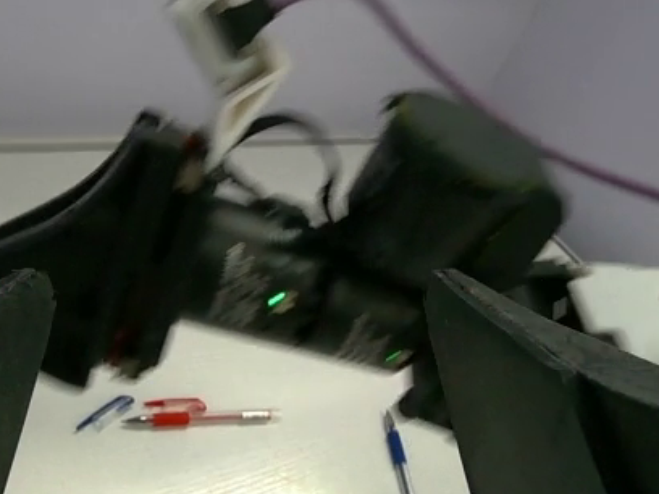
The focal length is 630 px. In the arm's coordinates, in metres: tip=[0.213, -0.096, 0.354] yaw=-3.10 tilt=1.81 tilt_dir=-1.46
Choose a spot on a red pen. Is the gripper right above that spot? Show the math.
Red pen: pixel (201, 418)
Spot straight below the gripper: below the picture
Offset right in the picture ~ 0.052 m
Offset up in the picture ~ 0.202 m
Picture right, in the arm's axes = (cos(yaw), sin(yaw)) = (cos(-3.10), sin(-3.10)) = (-0.999, -0.042)
Picture up, in the arm's axes = (-sin(yaw), cos(yaw)) = (0.042, -0.999)
Move = offset right * picture right + offset up * picture up = 0.052 * (-0.999, -0.042) + 0.202 * (0.042, -0.999) = (-0.043, -0.204) m
Goal = tip + move = (0.213, -0.096) + (-0.043, -0.204) = (0.170, -0.300) m
Distance to move = sqrt((-0.043)**2 + (-0.204)**2) = 0.208 m
Lined up (within 0.02 m)? 0.208 >= 0.02, so no
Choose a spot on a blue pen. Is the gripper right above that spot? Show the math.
Blue pen: pixel (406, 486)
Spot straight below the gripper: below the picture
Offset right in the picture ~ 0.229 m
Offset up in the picture ~ 0.170 m
Picture right, in the arm's axes = (cos(yaw), sin(yaw)) = (cos(-3.10), sin(-3.10)) = (-0.999, -0.042)
Picture up, in the arm's axes = (-sin(yaw), cos(yaw)) = (0.042, -0.999)
Move = offset right * picture right + offset up * picture up = 0.229 * (-0.999, -0.042) + 0.170 * (0.042, -0.999) = (-0.222, -0.179) m
Goal = tip + move = (0.213, -0.096) + (-0.222, -0.179) = (-0.009, -0.275) m
Distance to move = sqrt((-0.222)**2 + (-0.179)**2) = 0.285 m
Lined up (within 0.02 m)? 0.285 >= 0.02, so no
